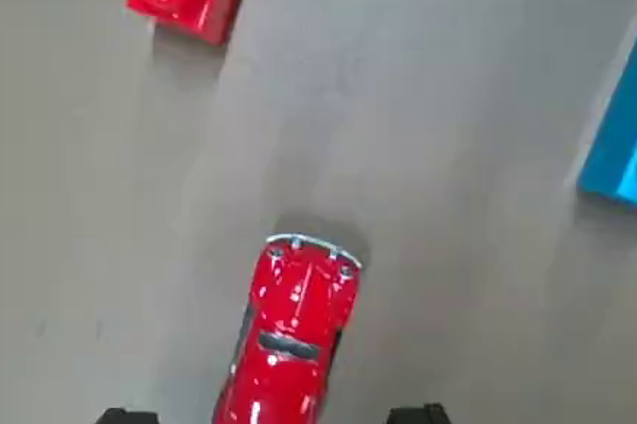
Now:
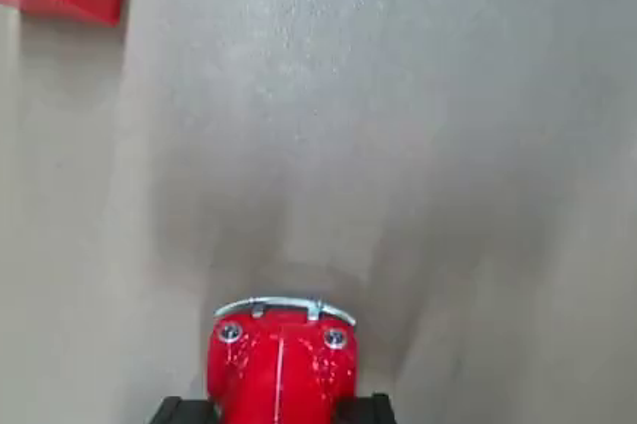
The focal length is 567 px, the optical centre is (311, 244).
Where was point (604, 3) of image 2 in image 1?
[552, 91]
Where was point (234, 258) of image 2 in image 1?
[272, 220]
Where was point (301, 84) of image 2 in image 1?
[340, 109]
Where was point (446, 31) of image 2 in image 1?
[444, 91]
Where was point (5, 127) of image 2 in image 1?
[128, 102]
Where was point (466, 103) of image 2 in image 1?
[449, 141]
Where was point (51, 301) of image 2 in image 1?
[137, 229]
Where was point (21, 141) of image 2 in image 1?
[138, 113]
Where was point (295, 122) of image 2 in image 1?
[331, 134]
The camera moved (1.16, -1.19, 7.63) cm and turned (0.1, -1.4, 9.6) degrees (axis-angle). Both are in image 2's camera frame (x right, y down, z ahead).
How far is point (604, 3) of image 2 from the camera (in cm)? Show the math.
Same point in image 1: (552, 91)
Lens distortion: small
Corrected for the turn = (552, 91) rotated by (-0.1, 1.4, -9.6) degrees = (539, 51)
Disparity in x = 539 − 604 = -65 px
Pixels from centre = 539 − 311 = 228 px
Depth = (focal length × move right − pixels from centre × move ahead) / disparity = (567 × 1.16 − 228 × 7.63) / (-65) = (657.72 − 1739.64) / (-65) = -1081.92 / (-65) = 16.6 cm
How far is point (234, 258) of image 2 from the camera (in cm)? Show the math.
Same point in image 1: (272, 220)
Lens distortion: small
Corrected for the turn = (272, 220) rotated by (-0.1, 1.4, -9.6) degrees = (282, 227)
Disparity in x = 282 − 234 = 48 px
Pixels from centre = 282 − 311 = -29 px
Depth = (focal length × move right − pixels from centre × move ahead) / disparity = (567 × 1.16 − (-29) × 7.63) / 48 = (657.72 − (-221.27)) / 48 = 878.99 / 48 = 18.3 cm
